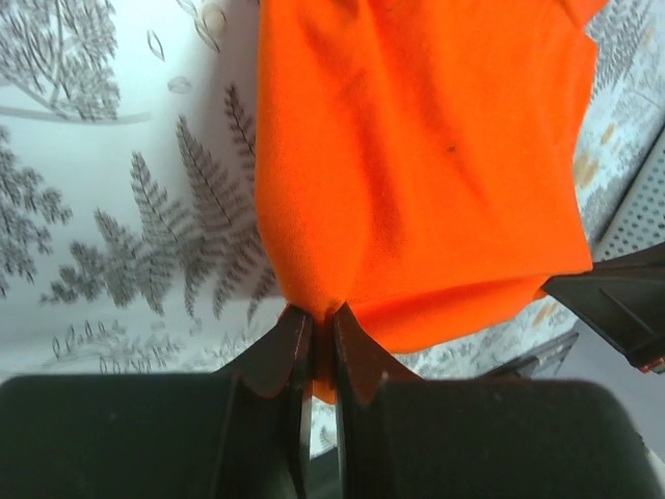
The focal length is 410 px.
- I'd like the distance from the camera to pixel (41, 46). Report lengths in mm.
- 97 millimetres
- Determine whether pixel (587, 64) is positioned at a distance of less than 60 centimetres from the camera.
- yes
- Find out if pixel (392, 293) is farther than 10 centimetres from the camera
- yes
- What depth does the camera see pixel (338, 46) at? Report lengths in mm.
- 147 millimetres
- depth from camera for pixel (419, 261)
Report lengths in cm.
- 19.4 centimetres
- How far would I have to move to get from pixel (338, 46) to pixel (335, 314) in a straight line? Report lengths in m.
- 0.096 metres
